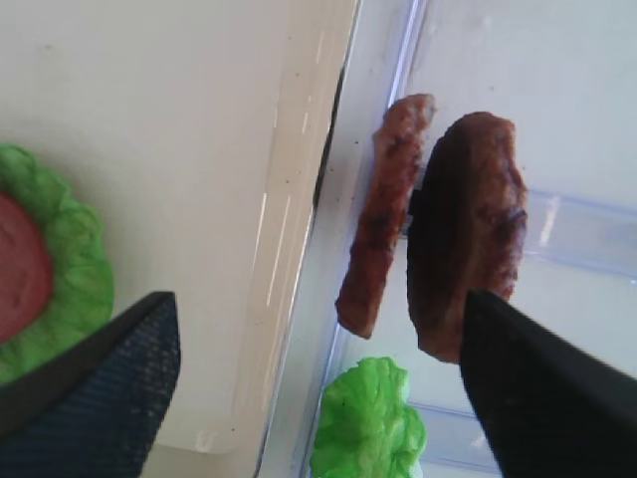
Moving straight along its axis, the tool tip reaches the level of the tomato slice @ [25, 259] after 8.7 cm.
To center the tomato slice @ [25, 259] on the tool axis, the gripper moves 12.7 cm left and 2.4 cm down.
